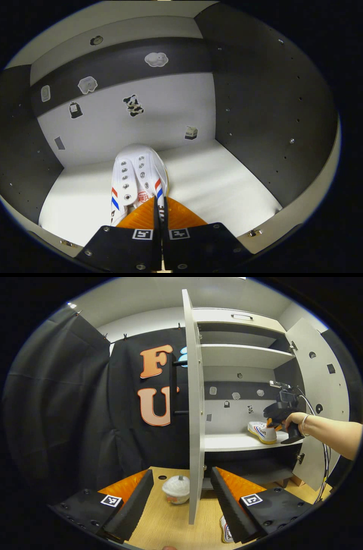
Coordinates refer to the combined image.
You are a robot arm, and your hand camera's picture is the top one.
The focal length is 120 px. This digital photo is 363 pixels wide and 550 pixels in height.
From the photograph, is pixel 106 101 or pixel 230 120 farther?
pixel 230 120

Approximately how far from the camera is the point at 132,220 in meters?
0.075

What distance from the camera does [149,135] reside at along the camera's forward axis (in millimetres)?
290

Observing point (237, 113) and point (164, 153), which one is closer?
point (237, 113)

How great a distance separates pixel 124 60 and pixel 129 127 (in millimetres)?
178

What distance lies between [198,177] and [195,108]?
0.599 ft

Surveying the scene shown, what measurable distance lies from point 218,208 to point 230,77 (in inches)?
10.68

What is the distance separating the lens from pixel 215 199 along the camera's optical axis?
175 mm

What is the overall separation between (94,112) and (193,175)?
268mm

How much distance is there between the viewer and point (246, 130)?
8.48 inches

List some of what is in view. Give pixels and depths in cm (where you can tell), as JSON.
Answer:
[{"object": "back panel", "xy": [150, 121], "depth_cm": 27.3}, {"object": "shoe", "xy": [137, 182]}, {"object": "shelf", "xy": [218, 189], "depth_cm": 19.4}]

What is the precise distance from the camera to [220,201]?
0.554 ft

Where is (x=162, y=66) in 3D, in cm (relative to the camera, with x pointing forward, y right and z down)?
(21.9, -3.2, -17.2)

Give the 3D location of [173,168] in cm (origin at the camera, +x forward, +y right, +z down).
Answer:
(25.9, -1.6, 8.0)

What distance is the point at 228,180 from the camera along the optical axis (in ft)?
0.693

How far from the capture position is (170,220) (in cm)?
8.1

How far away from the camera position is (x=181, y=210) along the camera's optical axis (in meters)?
0.098
